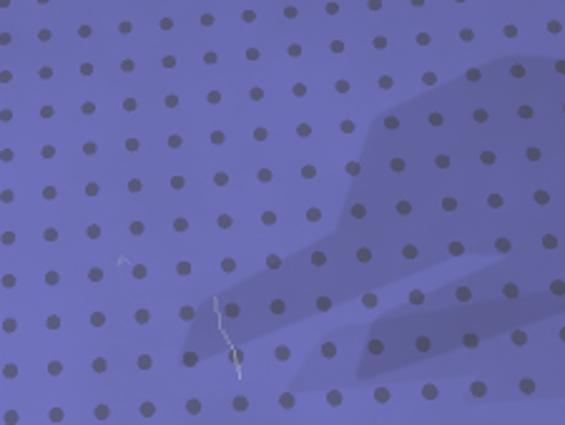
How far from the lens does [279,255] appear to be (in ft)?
0.771

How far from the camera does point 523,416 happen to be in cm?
23.1

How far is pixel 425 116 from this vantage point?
248 mm

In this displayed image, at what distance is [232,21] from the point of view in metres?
0.250

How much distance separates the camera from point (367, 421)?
8.93 inches

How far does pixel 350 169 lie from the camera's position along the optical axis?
9.55 inches

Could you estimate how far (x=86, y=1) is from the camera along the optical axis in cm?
24.8

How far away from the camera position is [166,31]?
0.248 meters
